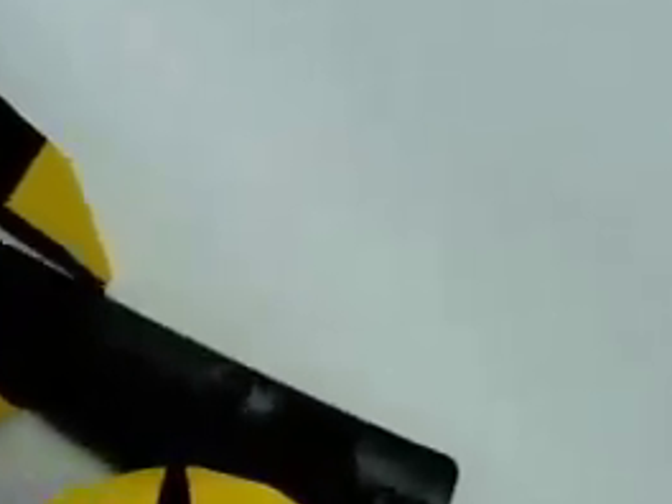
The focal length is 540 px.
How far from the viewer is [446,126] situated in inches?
8.16

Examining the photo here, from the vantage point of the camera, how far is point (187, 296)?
6.18 inches

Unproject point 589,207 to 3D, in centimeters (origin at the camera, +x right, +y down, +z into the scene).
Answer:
(10.6, -1.6, 20.5)

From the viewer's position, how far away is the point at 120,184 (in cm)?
16.9

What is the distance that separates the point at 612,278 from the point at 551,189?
43mm

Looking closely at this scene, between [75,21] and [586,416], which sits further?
[75,21]

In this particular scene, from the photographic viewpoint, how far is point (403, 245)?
179 mm

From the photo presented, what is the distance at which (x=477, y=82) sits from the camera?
22.2 cm

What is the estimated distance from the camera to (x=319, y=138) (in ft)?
0.631

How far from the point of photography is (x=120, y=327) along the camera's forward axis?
13.0 cm

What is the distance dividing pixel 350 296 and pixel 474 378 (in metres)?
0.048

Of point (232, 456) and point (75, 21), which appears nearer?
point (232, 456)

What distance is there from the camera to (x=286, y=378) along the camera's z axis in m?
0.153

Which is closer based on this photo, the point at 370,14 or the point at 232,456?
the point at 232,456

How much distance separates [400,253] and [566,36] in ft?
0.563

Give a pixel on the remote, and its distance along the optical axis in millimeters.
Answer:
(217, 406), 125 millimeters

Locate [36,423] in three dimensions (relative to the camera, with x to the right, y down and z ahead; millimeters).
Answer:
(-81, 51, 130)

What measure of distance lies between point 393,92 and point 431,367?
10.8 centimetres
